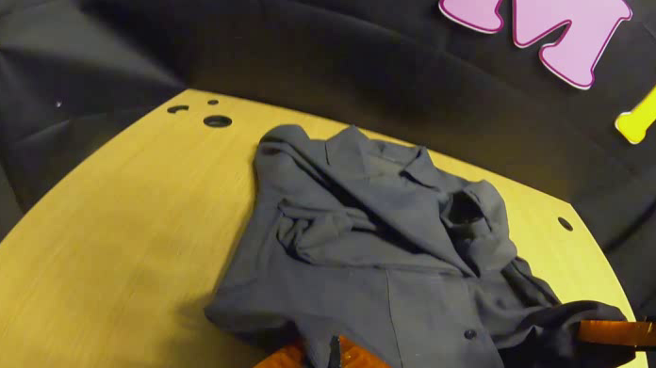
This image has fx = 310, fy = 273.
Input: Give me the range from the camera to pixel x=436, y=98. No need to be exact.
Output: I'd say 54 cm.
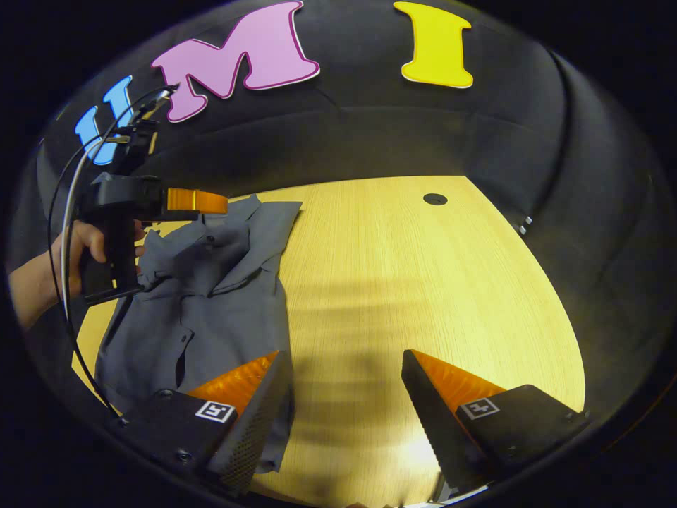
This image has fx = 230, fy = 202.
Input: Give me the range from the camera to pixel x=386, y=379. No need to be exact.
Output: I'd say 21 cm.
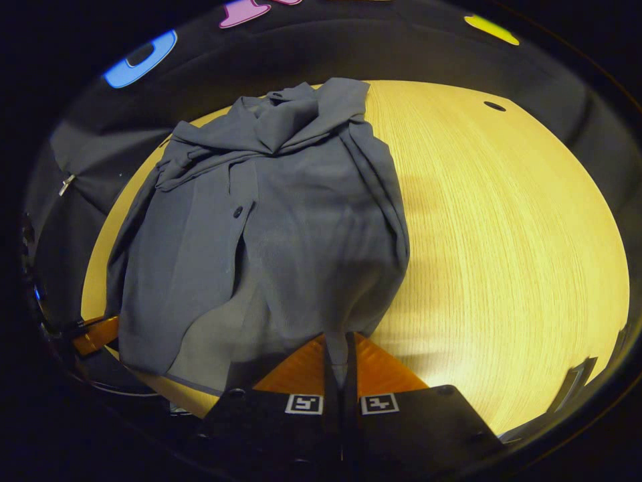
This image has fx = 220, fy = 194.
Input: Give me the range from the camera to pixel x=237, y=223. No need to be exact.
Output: I'd say 21 cm.
